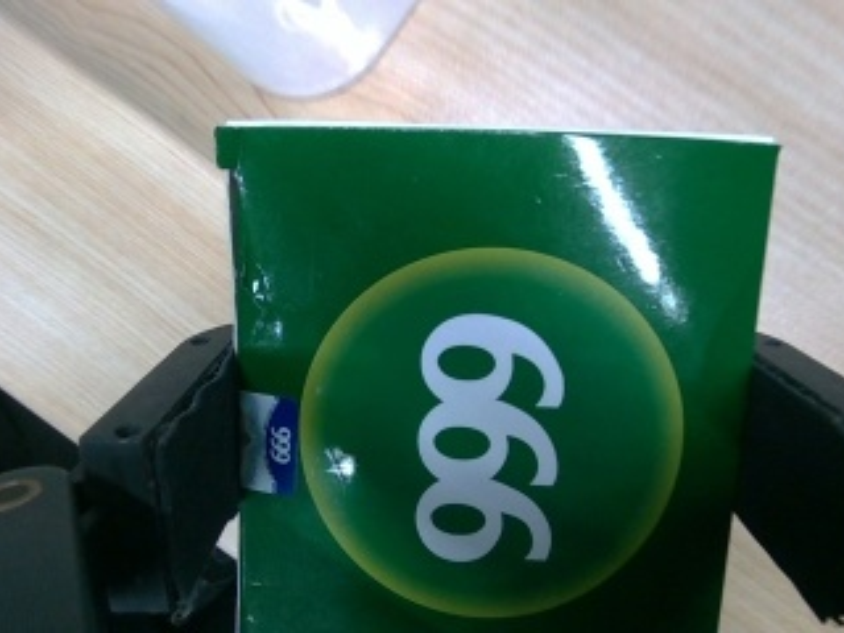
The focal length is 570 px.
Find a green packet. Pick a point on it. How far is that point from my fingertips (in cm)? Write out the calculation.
Where the fingertips would meet: at (468, 360), depth ≈ 11.2 cm
Green packet: at (497, 283), depth ≈ 8.0 cm
Ahead = object depth - fingertip depth = 8.0 - 11.2 = -3.2 cm
Right of the fingertips ≈ 0.1 cm
Down from the fingertips ≈ -1.3 cm
Total distance = √(ahead² + right² + down²) = √((-3.2)² + 0.1² + (-1.3)²) = 3.5 cm
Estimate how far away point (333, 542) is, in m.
0.087
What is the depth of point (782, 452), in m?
0.077
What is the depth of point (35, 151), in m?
0.185
